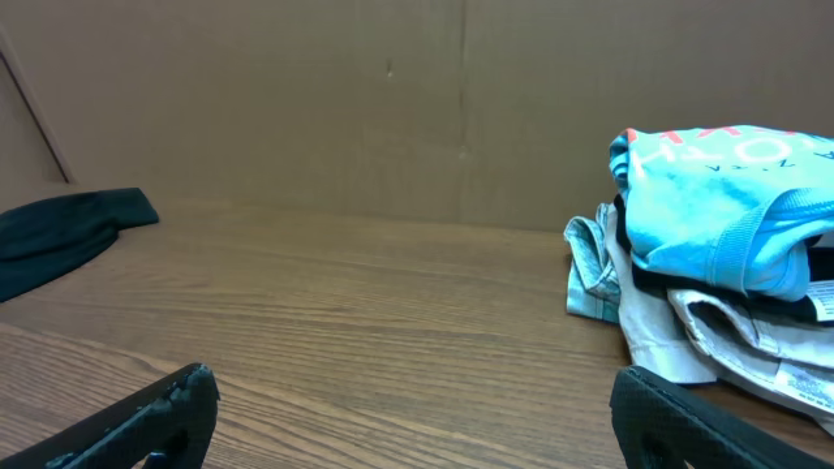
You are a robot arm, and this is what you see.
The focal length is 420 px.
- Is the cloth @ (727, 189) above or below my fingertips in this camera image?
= above
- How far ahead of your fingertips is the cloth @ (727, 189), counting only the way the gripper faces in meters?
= 0.220
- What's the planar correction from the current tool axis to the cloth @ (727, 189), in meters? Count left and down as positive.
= (-0.227, 0.027)
